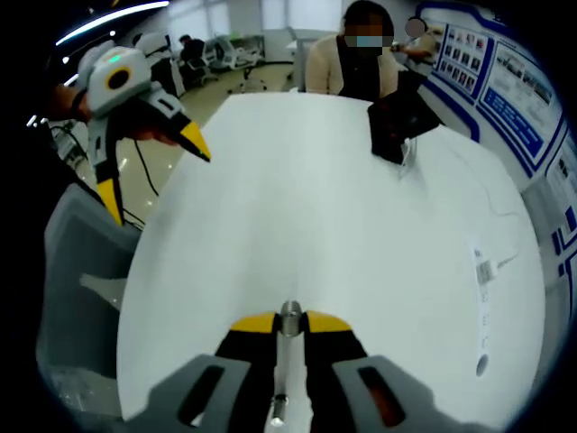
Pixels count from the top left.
* **more distant: the spot at (181, 184) or the spot at (239, 71):** The spot at (239, 71)
* **distance between the spot at (235, 173) and the spot at (239, 71):** 4244 mm
* **the spot at (251, 64) camera distance:** 1672 mm
* **camera depth of the spot at (235, 173):** 298 mm
* **camera-nearest of the spot at (172, 234) and the spot at (366, 295):** The spot at (366, 295)
